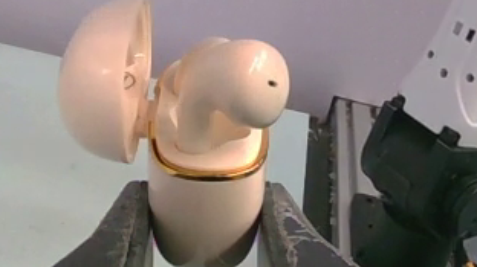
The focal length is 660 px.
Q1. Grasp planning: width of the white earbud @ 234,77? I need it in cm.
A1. 1.8 cm

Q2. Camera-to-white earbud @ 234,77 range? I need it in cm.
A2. 10.5 cm

